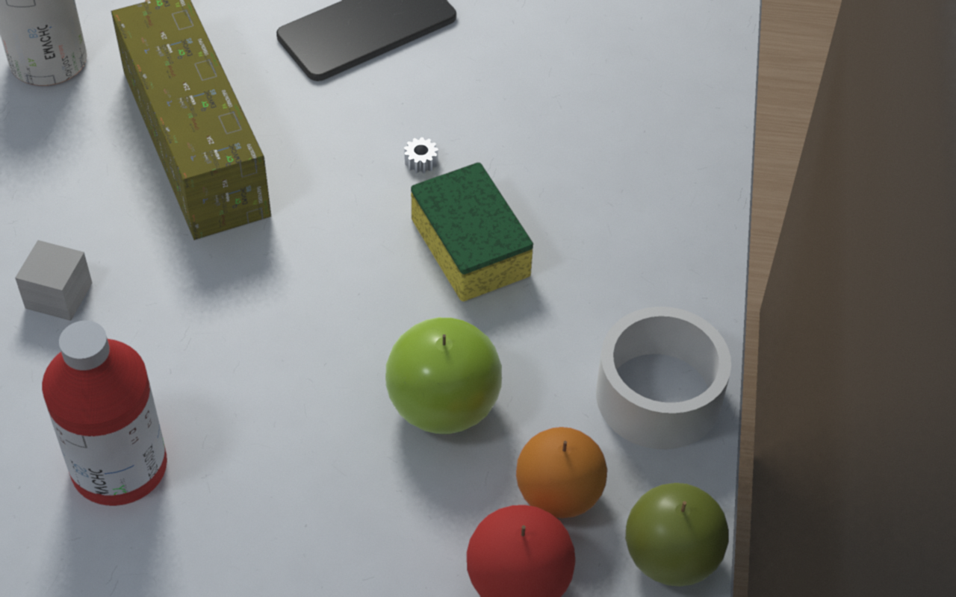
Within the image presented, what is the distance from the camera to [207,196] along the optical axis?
1.269m

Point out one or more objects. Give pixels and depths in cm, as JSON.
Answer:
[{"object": "bottle", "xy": [104, 416], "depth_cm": 107.3}, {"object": "gear", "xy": [425, 158], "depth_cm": 134.2}]

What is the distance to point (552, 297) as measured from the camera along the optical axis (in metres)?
1.276

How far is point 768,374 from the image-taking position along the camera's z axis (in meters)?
1.964

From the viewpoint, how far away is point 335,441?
1193mm

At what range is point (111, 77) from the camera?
1.408 m

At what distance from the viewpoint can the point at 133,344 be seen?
1.241 metres

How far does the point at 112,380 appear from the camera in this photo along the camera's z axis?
1.070 meters

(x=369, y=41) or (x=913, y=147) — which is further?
(x=369, y=41)

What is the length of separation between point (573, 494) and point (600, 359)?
0.393ft

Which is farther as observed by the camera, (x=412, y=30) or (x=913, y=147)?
(x=412, y=30)

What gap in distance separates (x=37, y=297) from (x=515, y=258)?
361 mm

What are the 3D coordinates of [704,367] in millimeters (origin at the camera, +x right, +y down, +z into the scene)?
(168, 51, 1224)

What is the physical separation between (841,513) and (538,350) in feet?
0.972

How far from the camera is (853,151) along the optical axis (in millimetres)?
1510

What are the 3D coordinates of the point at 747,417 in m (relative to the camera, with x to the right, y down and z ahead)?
(0.333, 0.148, 2.046)

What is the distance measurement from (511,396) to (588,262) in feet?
0.465

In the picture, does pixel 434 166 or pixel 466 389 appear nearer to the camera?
pixel 466 389
